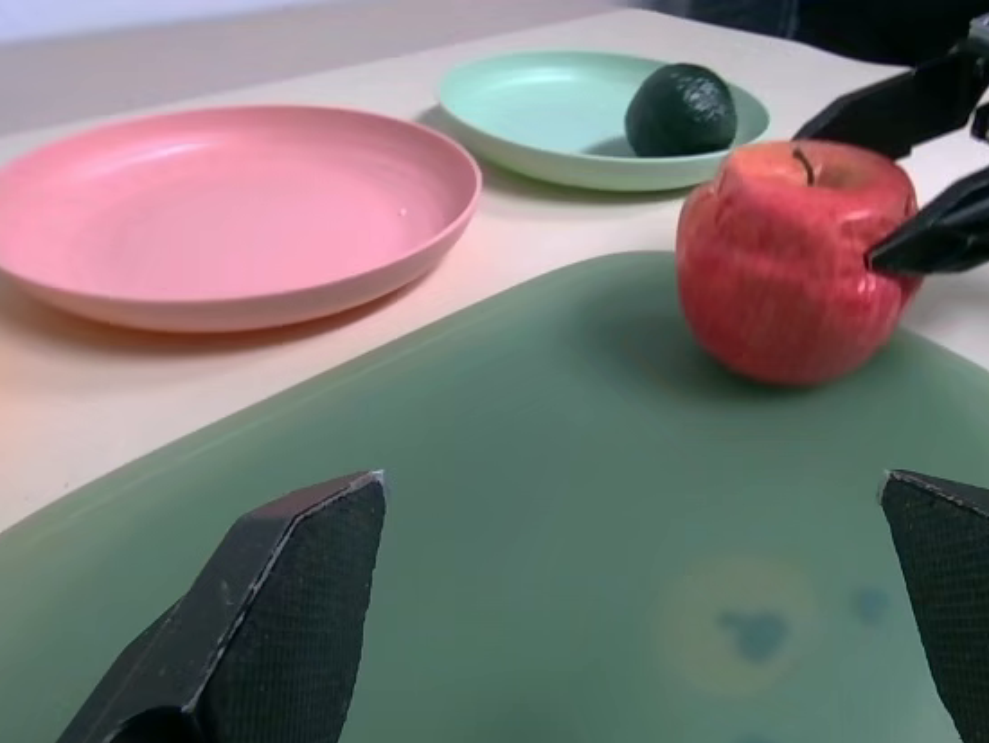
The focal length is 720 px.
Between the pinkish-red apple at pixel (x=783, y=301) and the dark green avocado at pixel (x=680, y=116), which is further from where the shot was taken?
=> the dark green avocado
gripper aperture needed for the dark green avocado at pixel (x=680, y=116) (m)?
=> 0.054 metres
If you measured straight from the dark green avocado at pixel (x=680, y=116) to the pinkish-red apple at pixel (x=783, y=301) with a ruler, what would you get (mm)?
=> 194 millimetres
